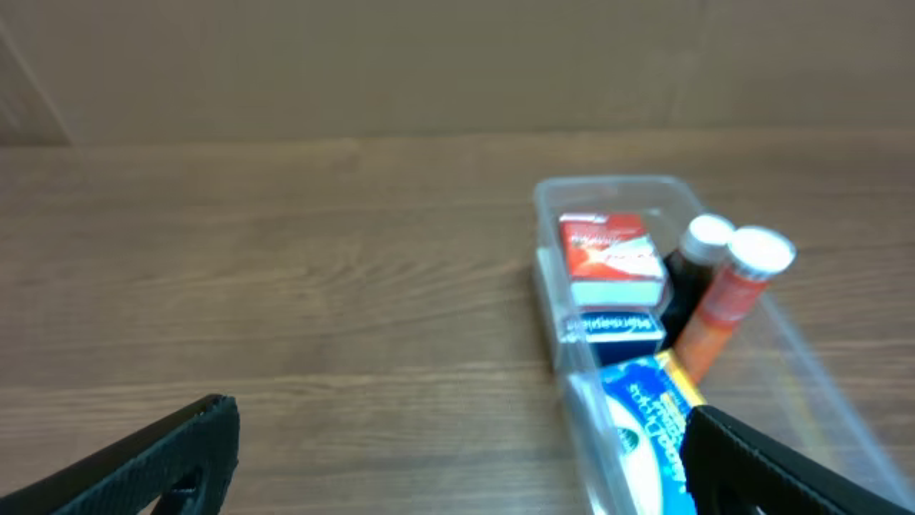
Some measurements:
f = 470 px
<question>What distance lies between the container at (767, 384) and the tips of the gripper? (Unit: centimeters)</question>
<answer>About 36.9 centimetres</answer>
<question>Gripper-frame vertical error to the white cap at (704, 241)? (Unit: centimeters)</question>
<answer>Down: 5.6 centimetres</answer>
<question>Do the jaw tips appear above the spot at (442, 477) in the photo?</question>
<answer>Yes</answer>
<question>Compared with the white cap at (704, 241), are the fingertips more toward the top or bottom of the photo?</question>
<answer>Bottom</answer>
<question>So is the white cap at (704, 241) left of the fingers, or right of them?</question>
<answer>Right</answer>
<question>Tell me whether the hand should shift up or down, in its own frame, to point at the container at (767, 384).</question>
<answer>Down</answer>
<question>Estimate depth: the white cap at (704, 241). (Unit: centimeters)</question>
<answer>About 31.6 centimetres</answer>
